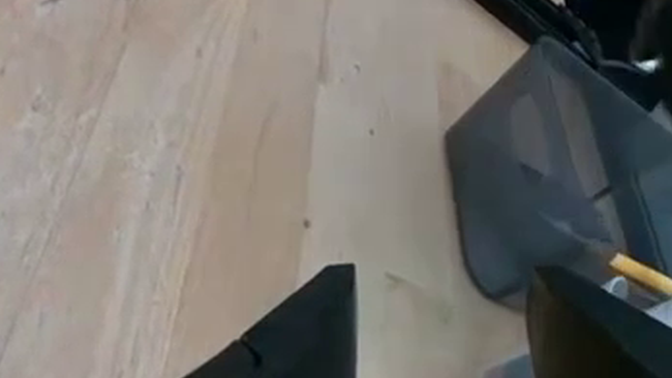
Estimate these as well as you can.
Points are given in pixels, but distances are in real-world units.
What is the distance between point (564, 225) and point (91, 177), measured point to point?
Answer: Straight line: 8.3 in.
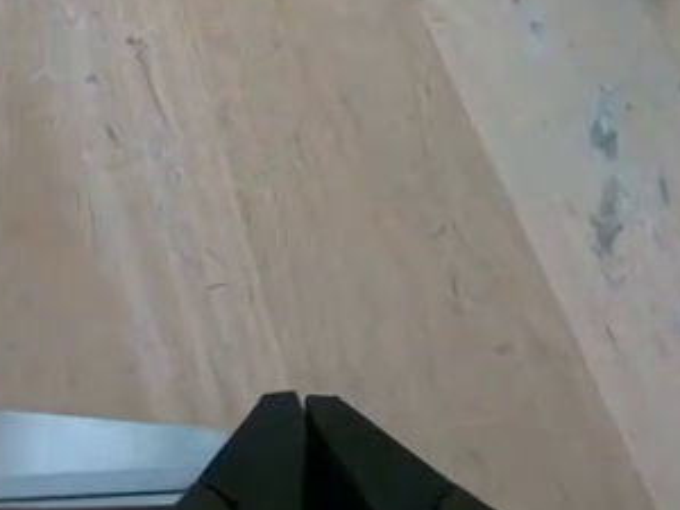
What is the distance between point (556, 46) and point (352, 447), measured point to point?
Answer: Straight line: 3.8 in.
